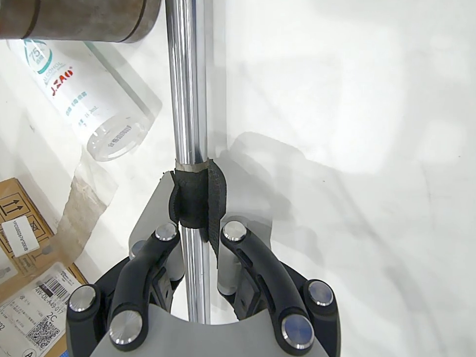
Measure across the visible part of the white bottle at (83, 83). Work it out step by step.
Actual size ≈ 3.4 cm
Opposite edges: (54, 106), (104, 68)
Apparent size = √((104 - 54)² + (106 - 68)²) = 63 px
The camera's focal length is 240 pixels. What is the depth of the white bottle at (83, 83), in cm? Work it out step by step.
Distance = focal length · actual size / apparent size = 240 · 3.4 / 63 = 13.0 cm
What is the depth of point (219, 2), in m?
0.101
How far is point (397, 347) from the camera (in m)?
0.114
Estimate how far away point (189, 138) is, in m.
0.109
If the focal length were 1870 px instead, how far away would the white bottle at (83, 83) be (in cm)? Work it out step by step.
Distance = focal length · actual size / apparent size = 1870 · 3.4 / 63 = 100.9 cm
